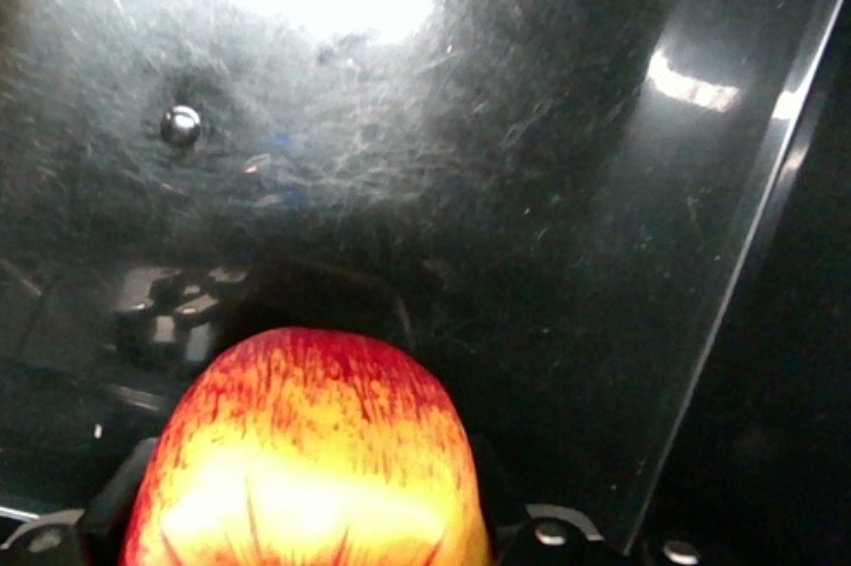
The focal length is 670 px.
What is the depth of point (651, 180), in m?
0.172
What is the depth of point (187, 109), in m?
0.159
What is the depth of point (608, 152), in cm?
16.9
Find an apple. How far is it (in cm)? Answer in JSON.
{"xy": [302, 473], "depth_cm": 9.8}
